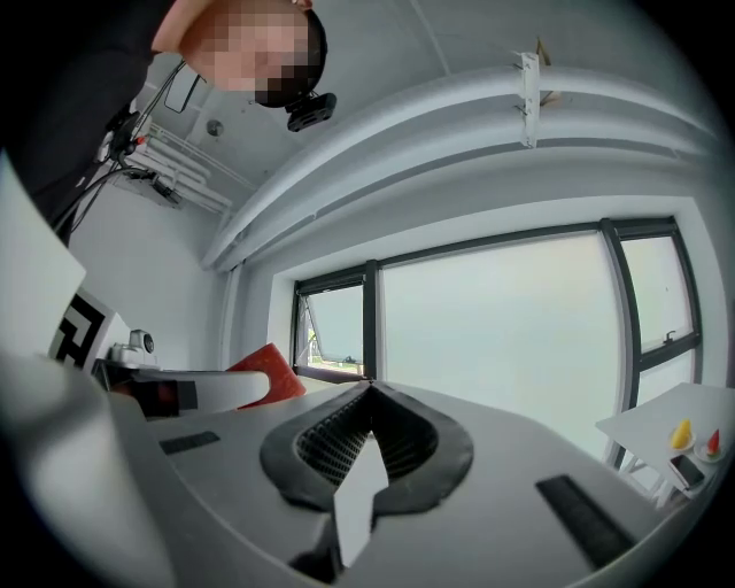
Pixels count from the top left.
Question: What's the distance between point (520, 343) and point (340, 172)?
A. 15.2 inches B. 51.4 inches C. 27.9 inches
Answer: B

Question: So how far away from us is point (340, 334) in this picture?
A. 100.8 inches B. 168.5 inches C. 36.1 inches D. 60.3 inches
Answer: D

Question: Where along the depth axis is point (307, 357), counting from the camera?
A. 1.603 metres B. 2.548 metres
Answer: A

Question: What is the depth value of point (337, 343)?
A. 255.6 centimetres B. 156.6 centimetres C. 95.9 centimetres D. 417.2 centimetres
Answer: B

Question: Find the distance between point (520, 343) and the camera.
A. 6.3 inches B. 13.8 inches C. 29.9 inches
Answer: C

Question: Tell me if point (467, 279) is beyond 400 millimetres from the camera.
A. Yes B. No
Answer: A

